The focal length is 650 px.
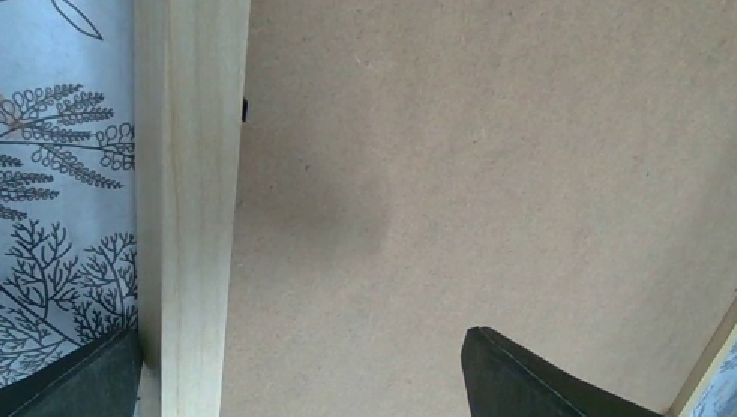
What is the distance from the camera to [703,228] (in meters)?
0.284

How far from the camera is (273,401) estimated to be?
0.177 m

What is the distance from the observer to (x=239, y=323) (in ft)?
0.510

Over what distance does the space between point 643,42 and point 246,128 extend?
0.406 feet

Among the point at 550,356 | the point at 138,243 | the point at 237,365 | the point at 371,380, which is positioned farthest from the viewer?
the point at 550,356

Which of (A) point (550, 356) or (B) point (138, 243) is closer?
(B) point (138, 243)

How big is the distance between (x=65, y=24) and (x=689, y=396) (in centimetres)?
39.0

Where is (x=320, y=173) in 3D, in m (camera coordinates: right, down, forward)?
(-0.011, -0.008, 0.148)

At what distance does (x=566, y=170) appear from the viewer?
20.3cm

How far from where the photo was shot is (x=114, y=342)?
4.94 inches

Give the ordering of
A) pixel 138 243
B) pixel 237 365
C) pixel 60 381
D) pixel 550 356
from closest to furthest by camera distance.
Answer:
1. pixel 60 381
2. pixel 138 243
3. pixel 237 365
4. pixel 550 356

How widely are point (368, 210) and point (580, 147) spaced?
3.02 inches

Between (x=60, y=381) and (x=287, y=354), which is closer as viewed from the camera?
(x=60, y=381)

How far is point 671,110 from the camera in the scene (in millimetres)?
220

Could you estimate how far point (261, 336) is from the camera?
0.533 ft

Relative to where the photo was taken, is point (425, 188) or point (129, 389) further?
point (425, 188)

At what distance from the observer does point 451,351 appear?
8.51 inches

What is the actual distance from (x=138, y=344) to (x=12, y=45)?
70mm

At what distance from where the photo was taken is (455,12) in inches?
5.86

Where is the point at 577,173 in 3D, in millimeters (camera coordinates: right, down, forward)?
(64, -11, 207)

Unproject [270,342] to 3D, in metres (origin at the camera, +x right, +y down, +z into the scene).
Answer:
(-0.026, 0.035, 0.165)

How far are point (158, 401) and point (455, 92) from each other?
4.06 inches

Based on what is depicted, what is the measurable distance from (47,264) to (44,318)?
1.3cm
